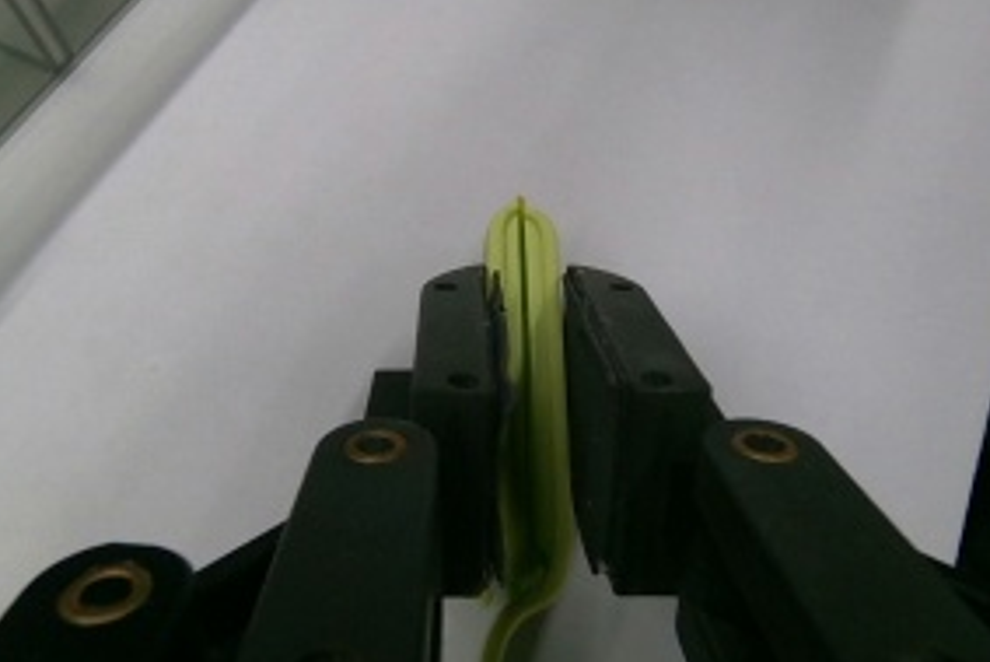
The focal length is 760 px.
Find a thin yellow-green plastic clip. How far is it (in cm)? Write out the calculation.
Position in the image: (522, 271)
Opposite edges: (526, 618), (532, 212)
Span in the image = sqrt((532 - 526)^2 + (618 - 212)^2) = 406 px
True span: about 5.2 cm
Distance from the camera = focal length * true span / span in the image = 760 * 5.2 / 406 = 9.7 cm
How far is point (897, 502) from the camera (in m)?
0.112
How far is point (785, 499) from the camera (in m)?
0.065
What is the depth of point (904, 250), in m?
0.129
